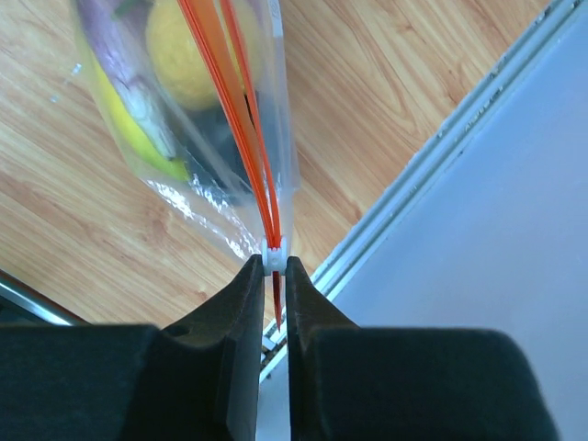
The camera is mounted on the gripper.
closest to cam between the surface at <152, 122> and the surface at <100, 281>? The surface at <152, 122>, by the look of it.
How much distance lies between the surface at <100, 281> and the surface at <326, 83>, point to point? I get 29.0 cm.
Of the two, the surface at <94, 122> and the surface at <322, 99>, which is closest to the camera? The surface at <94, 122> is closer.
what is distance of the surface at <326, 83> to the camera It's 35.3 cm away.
